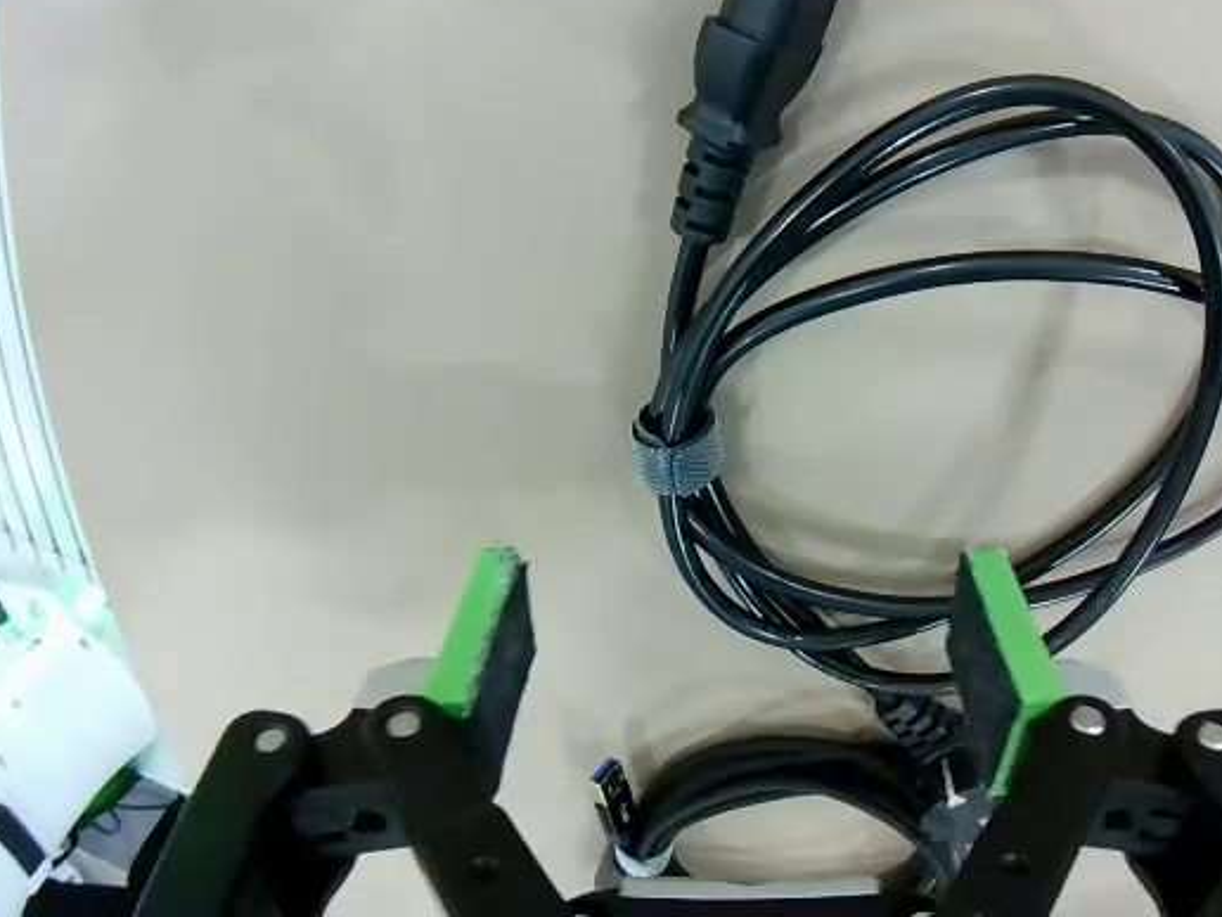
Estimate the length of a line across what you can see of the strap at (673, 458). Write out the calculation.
True size: about 1.9 cm
Opposite edges: (639, 462), (724, 453)
Apparent size = sqrt((724 - 639)^2 + (462 - 453)^2) = 85 px
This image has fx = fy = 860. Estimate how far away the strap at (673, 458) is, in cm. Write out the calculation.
Distance from the camera = focal length * true size / apparent size = 860 * 1.9 / 85 = 19.2 cm
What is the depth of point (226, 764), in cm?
8.3
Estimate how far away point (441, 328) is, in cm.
20.0
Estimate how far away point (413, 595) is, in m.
0.24
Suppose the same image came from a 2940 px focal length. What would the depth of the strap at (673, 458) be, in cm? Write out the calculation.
Distance from the camera = focal length * true size / apparent size = 2940 * 1.9 / 85 = 65.7 cm
